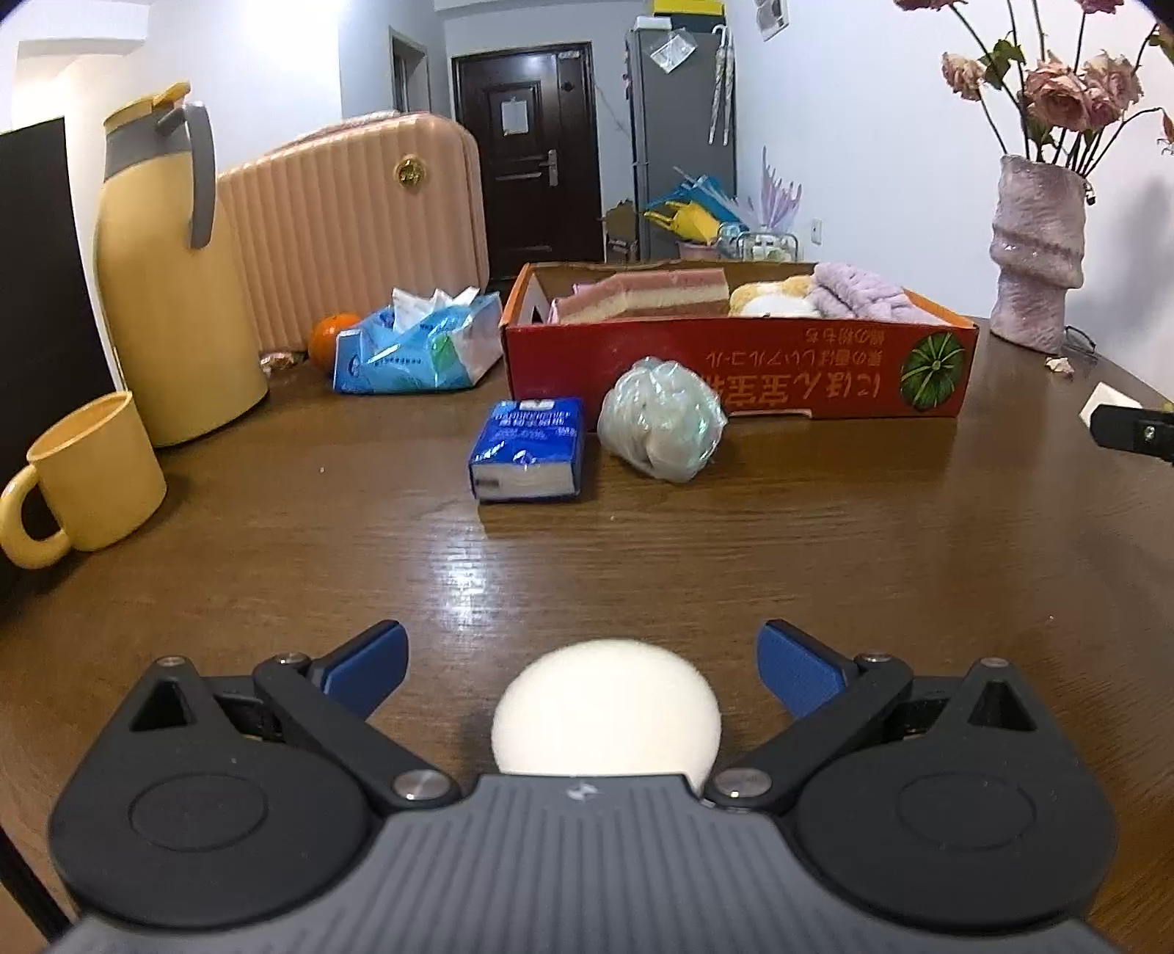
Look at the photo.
Printing this photo line by line beginning at the top, would the blue tissue pack start printing earlier than the round white puff?
A) no
B) yes
B) yes

Suppose a laser rangefinder on the camera measures both. Which reflection returns later, the round white puff or the blue tissue pack?
A) the round white puff
B) the blue tissue pack
B) the blue tissue pack

After a quarter turn clockwise of the image, which of the round white puff or the blue tissue pack lies closer to the left edge?
A) the round white puff
B) the blue tissue pack
A) the round white puff

A gripper starting at the camera moves straight at a fixed speed. Which of the blue tissue pack or the round white puff takes more time to reach?
A) the round white puff
B) the blue tissue pack
B) the blue tissue pack

